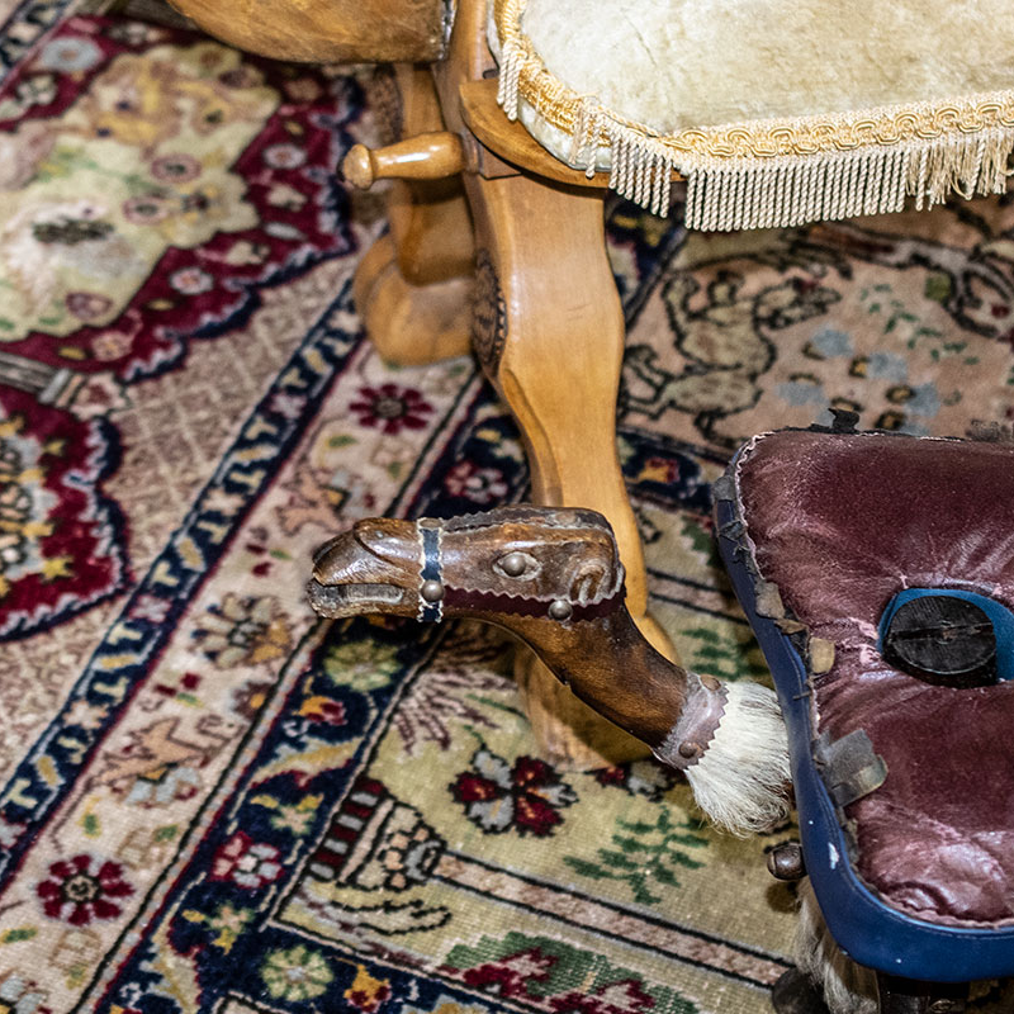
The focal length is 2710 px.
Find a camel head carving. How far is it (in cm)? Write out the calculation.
Position in the image: (568, 636)
Edges: (366, 520), (785, 766)
Span in the image = √((785 - 366)² + (766 - 520)²) = 486 px
Actual span ≈ 24.3 cm
Distance from the camera = focal length × actual span / span in the image = 2710 × 24.3 / 486 = 135.5 cm
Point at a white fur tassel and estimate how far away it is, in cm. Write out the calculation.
Position in the image: (744, 763)
Edges: (737, 833), (754, 683)
Span in the image = √((754 - 737)² + (833 - 683)²) = 151 px
Actual span ≈ 7.9 cm
Distance from the camera = focal length × actual span / span in the image = 2710 × 7.9 / 151 = 141.8 cm
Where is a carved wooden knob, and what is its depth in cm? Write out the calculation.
Position in the image: (403, 160)
Edges: (342, 169), (459, 151)
Span in the image = √((459 - 342)² + (169 - 151)²) = 118 px
Actual span ≈ 7.0 cm
Distance from the camera = focal length × actual span / span in the image = 2710 × 7.0 / 118 = 160.8 cm
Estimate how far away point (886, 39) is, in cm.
147.1
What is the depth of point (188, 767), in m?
1.705
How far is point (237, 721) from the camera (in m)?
1.727
